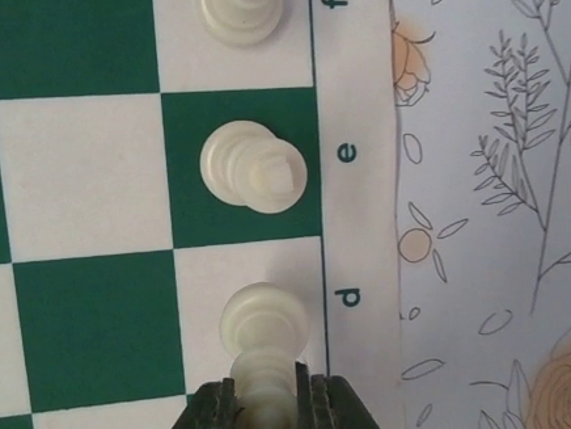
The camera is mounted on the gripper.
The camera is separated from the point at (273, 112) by 5.4 inches.
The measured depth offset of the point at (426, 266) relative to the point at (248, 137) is 1.2 inches.
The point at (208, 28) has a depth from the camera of 5.0 inches.
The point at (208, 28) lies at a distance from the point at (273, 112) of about 1.0 inches.
